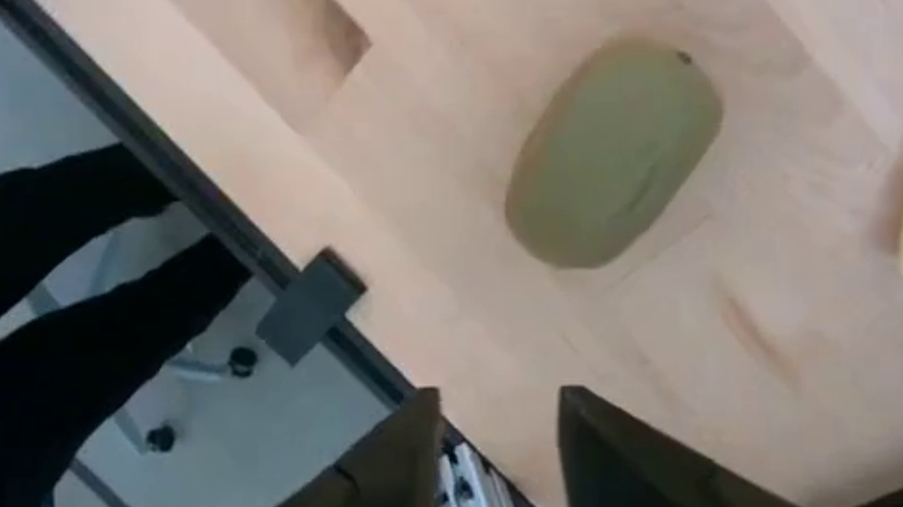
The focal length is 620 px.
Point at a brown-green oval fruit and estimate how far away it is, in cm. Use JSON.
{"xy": [629, 127], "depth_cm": 16.3}
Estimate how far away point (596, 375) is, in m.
0.25
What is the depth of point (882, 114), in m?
0.18
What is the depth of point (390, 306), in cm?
26.3
